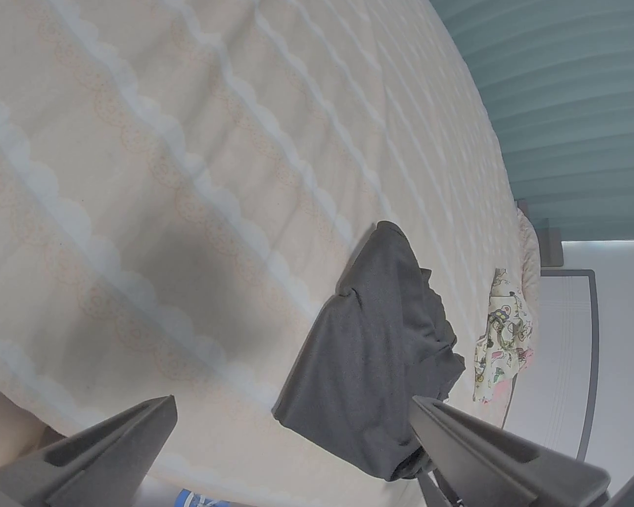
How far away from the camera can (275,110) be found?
193mm

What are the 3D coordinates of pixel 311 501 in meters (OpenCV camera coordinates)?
(0.001, 0.246, 0.183)

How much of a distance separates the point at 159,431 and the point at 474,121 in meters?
0.982

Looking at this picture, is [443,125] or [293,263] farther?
[443,125]

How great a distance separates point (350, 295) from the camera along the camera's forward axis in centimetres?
21.1

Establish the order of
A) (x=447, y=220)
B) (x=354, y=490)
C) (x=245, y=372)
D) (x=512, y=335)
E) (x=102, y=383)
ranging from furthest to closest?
(x=512, y=335)
(x=447, y=220)
(x=354, y=490)
(x=245, y=372)
(x=102, y=383)

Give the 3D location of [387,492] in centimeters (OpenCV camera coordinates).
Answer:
(11.6, 34.8, 27.5)

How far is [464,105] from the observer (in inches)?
25.48

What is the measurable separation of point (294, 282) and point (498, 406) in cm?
114.9

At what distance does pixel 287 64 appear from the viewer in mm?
205

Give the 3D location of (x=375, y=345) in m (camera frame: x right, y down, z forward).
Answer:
(0.056, 0.085, 0.227)

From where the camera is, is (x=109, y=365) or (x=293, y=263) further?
(x=293, y=263)

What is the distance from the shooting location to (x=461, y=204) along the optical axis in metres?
0.479

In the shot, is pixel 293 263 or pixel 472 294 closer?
pixel 293 263

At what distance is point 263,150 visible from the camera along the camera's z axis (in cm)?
18.2

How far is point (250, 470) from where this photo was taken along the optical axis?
5.83 inches

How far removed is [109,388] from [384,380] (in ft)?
0.777

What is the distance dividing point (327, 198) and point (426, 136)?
0.280 metres

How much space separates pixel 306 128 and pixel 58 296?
0.217 metres

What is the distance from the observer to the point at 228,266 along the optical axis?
15.6cm

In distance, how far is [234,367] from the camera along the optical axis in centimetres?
15.1

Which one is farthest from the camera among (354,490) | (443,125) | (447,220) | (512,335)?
(512,335)

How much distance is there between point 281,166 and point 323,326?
0.130 metres
